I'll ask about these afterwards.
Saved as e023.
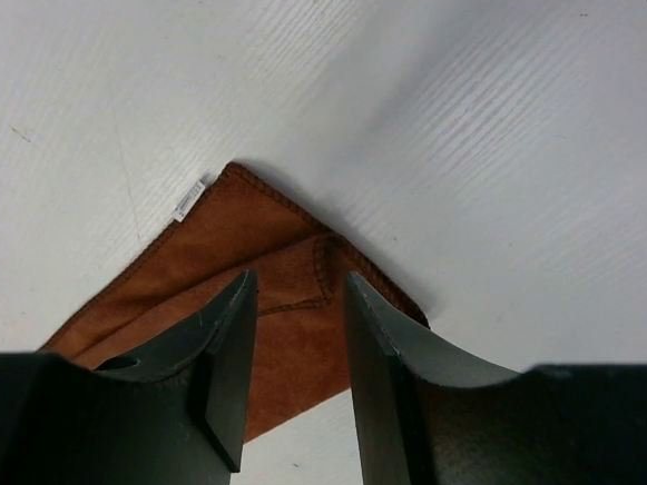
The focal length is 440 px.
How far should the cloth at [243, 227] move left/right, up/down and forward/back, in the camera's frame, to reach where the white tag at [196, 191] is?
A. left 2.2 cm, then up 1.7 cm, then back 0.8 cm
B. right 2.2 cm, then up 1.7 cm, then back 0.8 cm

A

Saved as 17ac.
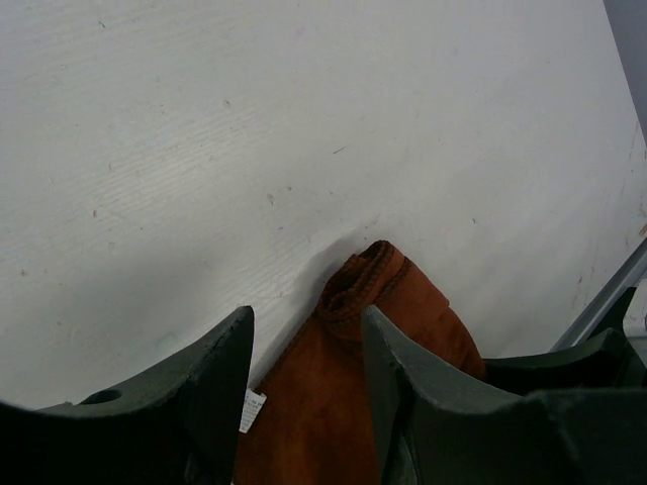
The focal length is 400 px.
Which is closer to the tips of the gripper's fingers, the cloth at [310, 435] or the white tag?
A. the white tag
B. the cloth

A

